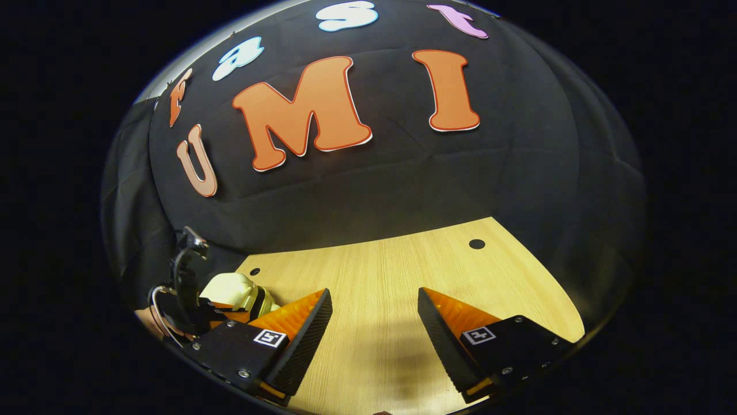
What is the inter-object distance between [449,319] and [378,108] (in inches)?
18.59

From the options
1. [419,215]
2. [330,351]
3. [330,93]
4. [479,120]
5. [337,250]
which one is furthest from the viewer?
[337,250]

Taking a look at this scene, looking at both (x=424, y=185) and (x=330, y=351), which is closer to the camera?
(x=330, y=351)

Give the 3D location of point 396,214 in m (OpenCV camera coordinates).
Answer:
(0.083, 0.005, 0.586)

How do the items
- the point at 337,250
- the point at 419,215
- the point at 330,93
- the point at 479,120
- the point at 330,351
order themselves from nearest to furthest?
the point at 330,351
the point at 330,93
the point at 479,120
the point at 419,215
the point at 337,250

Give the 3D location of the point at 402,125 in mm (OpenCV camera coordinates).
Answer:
(80, -250, 414)

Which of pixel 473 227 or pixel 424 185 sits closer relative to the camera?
pixel 424 185

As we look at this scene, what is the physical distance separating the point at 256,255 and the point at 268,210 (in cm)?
32.0

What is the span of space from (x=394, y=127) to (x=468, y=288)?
492 mm

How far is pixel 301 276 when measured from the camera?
0.562 m

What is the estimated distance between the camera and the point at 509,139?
0.415 metres

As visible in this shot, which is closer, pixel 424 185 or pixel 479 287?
pixel 479 287

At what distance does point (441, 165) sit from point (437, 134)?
0.334ft

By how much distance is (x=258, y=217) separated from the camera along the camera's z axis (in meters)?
0.580

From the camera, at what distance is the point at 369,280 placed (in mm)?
495

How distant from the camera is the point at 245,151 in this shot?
1.413ft

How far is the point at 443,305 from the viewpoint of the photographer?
0.111m

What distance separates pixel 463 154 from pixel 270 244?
0.775 m

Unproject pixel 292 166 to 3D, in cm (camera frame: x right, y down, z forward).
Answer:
(-21.8, -14.8, 47.1)

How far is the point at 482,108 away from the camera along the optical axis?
36.9cm

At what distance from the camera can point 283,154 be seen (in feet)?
1.467

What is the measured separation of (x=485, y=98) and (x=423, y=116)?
217 millimetres

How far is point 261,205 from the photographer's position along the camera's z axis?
548 millimetres
